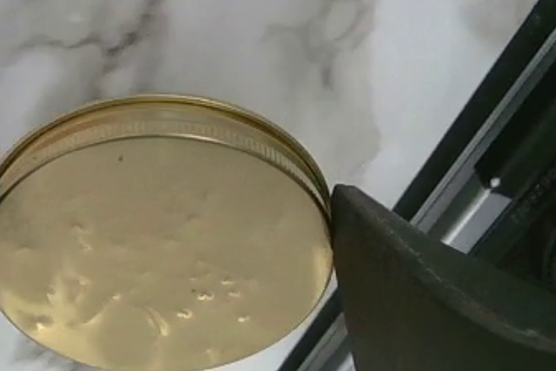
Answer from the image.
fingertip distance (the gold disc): 0.7 inches
